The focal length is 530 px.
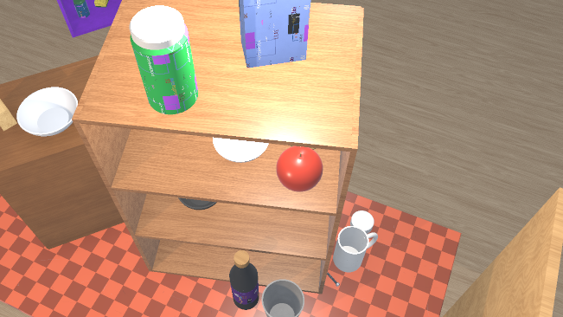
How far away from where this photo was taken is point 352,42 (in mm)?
843

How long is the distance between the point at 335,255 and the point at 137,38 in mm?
763

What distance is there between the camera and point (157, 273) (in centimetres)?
124.1

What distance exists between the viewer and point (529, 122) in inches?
98.37

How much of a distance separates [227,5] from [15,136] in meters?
0.514

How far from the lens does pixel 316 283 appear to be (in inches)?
48.32

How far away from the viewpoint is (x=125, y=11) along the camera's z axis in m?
0.876

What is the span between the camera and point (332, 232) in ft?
3.122

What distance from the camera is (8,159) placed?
100.0 cm

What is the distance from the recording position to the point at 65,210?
3.842ft

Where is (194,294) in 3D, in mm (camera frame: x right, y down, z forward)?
(-203, 314, 1215)

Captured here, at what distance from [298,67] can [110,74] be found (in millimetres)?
291

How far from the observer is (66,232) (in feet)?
4.069

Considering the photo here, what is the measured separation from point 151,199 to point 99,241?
10.35 inches

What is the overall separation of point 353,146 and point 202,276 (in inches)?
25.37

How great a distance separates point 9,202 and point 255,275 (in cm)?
53.4

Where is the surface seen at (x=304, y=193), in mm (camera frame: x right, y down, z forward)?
(40, 60, 912)

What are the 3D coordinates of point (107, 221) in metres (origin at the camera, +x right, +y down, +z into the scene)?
(-0.428, 0.155, 1.277)
